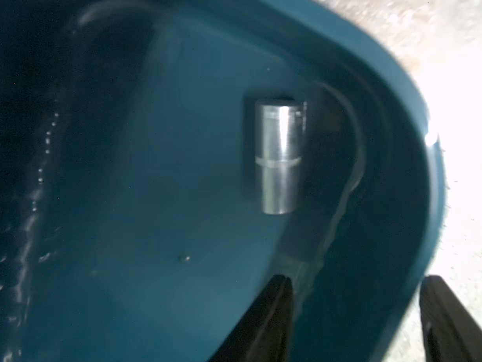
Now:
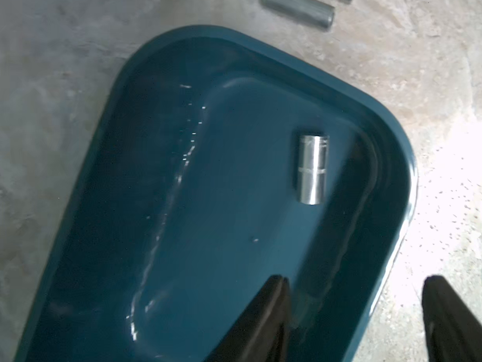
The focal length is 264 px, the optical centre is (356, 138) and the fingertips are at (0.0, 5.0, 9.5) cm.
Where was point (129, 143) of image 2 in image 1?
out of view
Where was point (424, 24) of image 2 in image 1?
out of view
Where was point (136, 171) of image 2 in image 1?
out of view
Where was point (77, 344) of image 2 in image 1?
out of view
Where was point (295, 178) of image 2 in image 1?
[250, 172]
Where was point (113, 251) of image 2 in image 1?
out of view
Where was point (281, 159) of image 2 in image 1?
[221, 142]
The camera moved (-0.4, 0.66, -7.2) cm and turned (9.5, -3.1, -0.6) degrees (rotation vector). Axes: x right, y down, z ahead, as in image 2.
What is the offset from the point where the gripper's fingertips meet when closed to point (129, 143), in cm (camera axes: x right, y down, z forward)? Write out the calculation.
Match in image 1: out of view, so can't triangulate
Depth ≈ 13.8 cm
Right of the camera = (x − centre x) × depth ÷ focal length = (129 − 356) × 13.8 ÷ 264 = -11.9 cm
Down from the camera = (y − centre y) × depth ÷ focal length = (143 − 138) × 13.8 ÷ 264 = 0.3 cm
From the fingertips = (right, down, depth) − fingertips = (-11.9, 0.3, 13.8) − (0.0, 5.0, 9.5) = (-11.9, -4.7, 4.3) cm
Would closing now pinch that exact spot? no
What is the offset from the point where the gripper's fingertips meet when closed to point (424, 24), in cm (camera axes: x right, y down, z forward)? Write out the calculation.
Match in image 1: out of view, so can't triangulate
Depth ≈ 19.8 cm
Right of the camera ≈ 5.1 cm
Down from the camera ≈ -8.1 cm
From the fingertips = (right, down, depth) − fingertips = (5.1, -8.1, 19.8) − (0.0, 5.0, 9.5) = (5.1, -13.1, 10.3) cm
Would closing now pinch that exact spot? no
